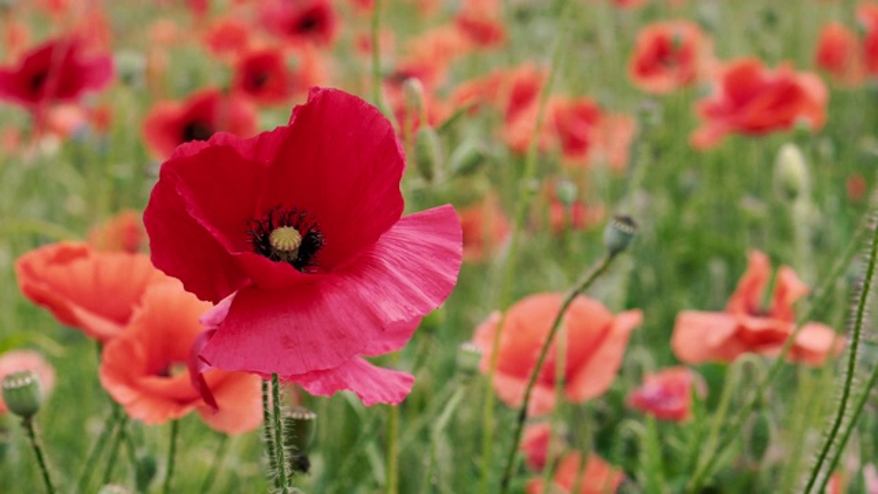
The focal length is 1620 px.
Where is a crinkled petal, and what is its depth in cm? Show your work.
Pixel: (342, 302)
Edges: (216, 365), (460, 244)
Size in the image = sqrt((460 - 216)^2 + (365 - 244)^2) = 272 px
Actual size ≈ 6.1 cm
Depth = focal length * actual size / size in the image = 1620 * 6.1 / 272 = 36.3 cm
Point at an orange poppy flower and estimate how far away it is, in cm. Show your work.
Pixel: (753, 323)
Edges: (674, 332), (830, 328)
Size in the image = sqrt((830 - 674)^2 + (332 - 328)^2) = 156 px
Actual size ≈ 5.5 cm
Depth = focal length * actual size / size in the image = 1620 * 5.5 / 156 = 57.1 cm
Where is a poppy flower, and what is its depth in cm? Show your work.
Pixel: (303, 242)
Edges: (161, 179), (441, 302)
Size in the image = sqrt((441 - 161)^2 + (302 - 179)^2) = 306 px
Actual size ≈ 7.1 cm
Depth = focal length * actual size / size in the image = 1620 * 7.1 / 306 = 37.6 cm
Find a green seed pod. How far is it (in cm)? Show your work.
Pixel: (790, 173)
Edges: (789, 144), (793, 199)
Size in the image = sqrt((793 - 789)^2 + (199 - 144)^2) = 55 px
Actual size ≈ 2.1 cm
Depth = focal length * actual size / size in the image = 1620 * 2.1 / 55 = 61.9 cm
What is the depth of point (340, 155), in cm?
38.5
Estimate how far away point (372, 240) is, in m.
0.379
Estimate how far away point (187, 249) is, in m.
0.370
